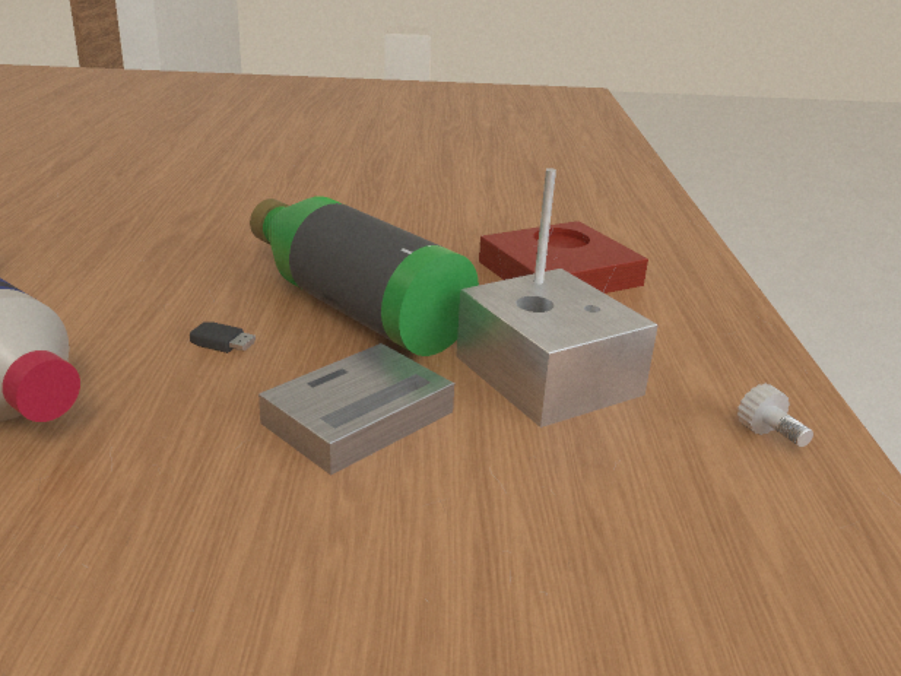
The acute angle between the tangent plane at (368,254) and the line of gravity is 49°.
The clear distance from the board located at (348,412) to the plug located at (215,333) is 6.3 cm.
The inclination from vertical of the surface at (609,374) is 0°.
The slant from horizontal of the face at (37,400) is 90°.
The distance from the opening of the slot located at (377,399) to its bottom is 0.7 cm.
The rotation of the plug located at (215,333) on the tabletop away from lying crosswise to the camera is 19°.
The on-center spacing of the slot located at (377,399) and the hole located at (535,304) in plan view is 10.1 cm.
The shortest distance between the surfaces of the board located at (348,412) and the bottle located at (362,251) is 1.0 cm.
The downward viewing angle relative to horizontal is 28°.
